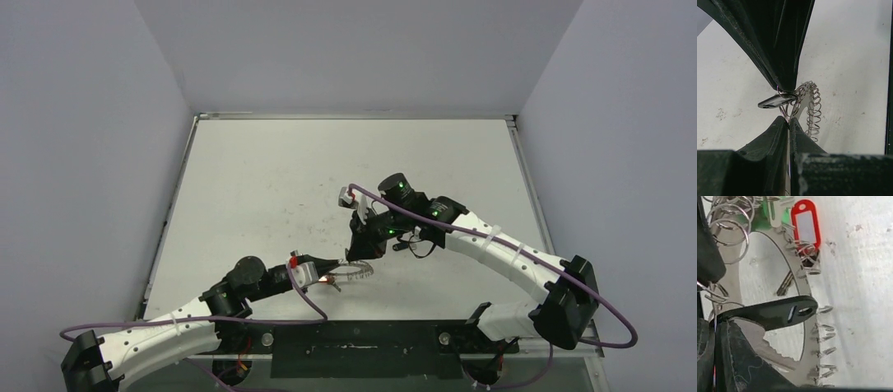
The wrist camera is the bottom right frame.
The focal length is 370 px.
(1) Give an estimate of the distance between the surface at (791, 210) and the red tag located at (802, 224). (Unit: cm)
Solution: 1.7
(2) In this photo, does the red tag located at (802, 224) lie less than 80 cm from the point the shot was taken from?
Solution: Yep.
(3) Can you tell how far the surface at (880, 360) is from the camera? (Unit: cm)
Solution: 31.2
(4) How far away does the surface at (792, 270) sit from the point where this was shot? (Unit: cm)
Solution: 30.3
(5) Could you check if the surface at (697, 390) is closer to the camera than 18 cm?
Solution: Yep.
